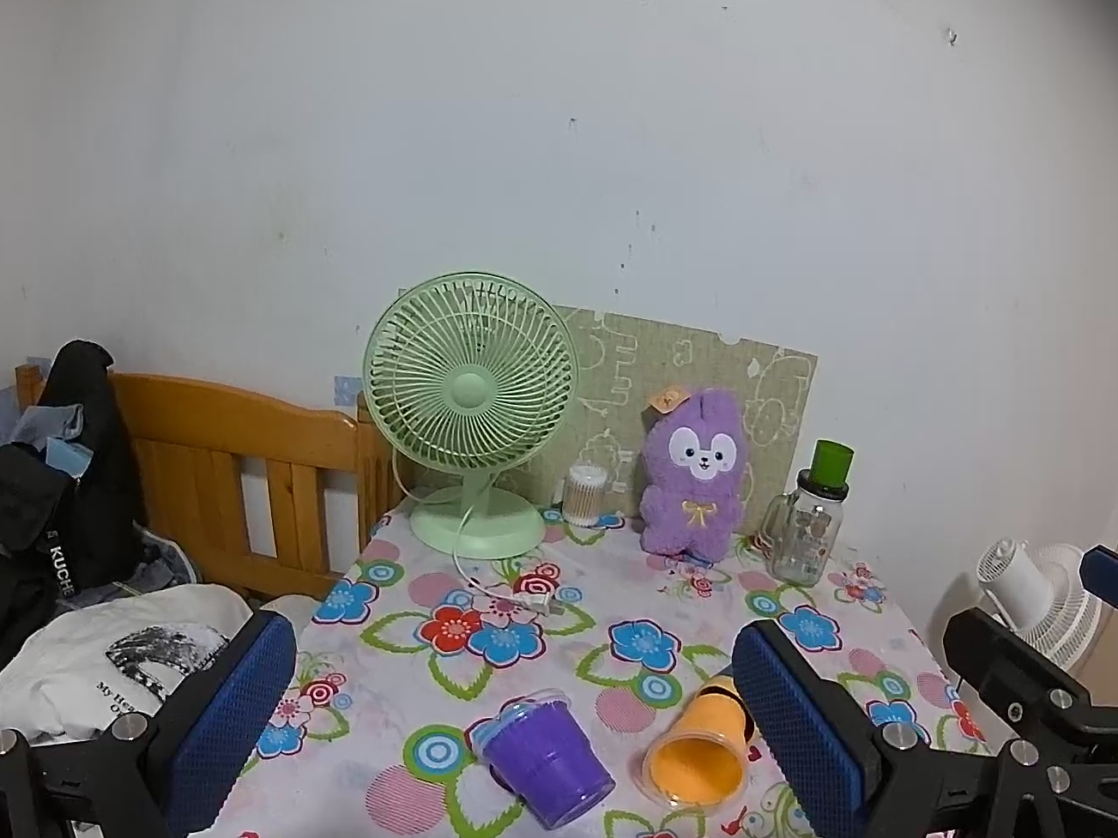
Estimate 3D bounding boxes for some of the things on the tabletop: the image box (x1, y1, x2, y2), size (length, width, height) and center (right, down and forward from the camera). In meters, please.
1. purple plastic cup: [471, 690, 615, 830], [0.077, 0.062, 0.067], [-0.008, 0.231, 0.284] m

